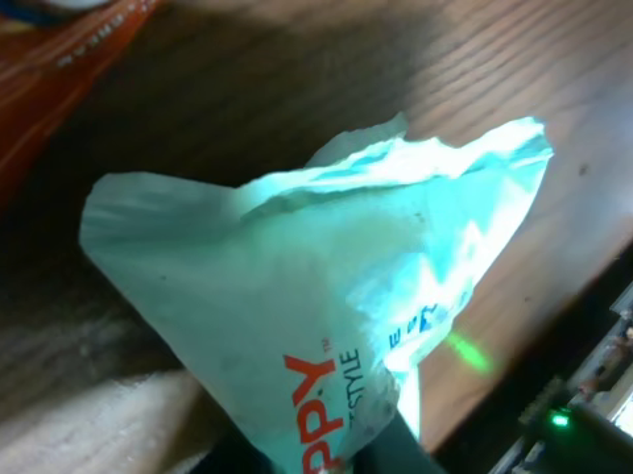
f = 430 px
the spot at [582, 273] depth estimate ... 30.9 cm
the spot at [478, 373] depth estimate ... 25.6 cm
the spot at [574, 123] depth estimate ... 17.1 cm
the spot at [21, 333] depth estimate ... 6.7 cm
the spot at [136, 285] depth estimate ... 7.1 cm
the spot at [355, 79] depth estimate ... 8.7 cm
